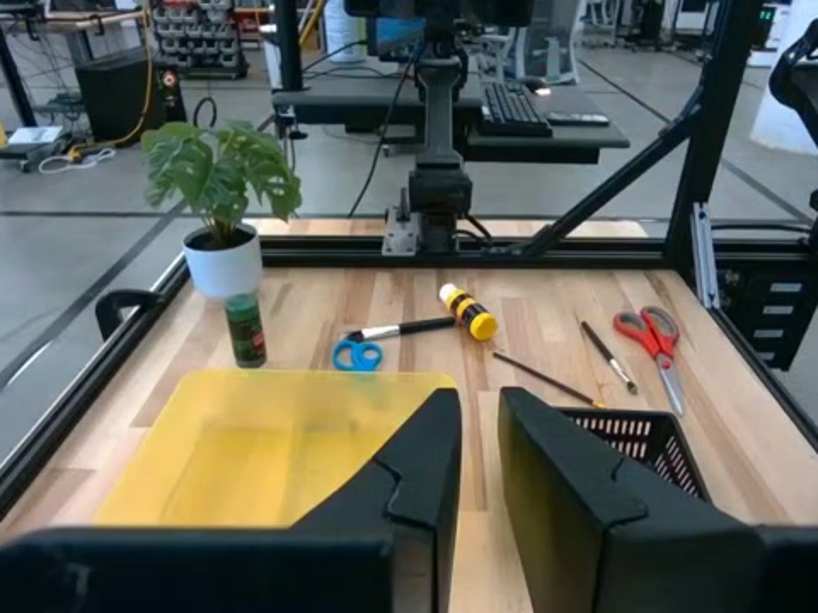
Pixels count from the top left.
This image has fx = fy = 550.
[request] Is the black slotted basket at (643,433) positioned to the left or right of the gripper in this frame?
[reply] It's right for the black slotted basket at (643,433).
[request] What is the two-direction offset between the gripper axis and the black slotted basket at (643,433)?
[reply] Move 0.180 m right and 0.216 m down.
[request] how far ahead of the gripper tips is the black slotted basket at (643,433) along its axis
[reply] About 0.333 m along the axis.
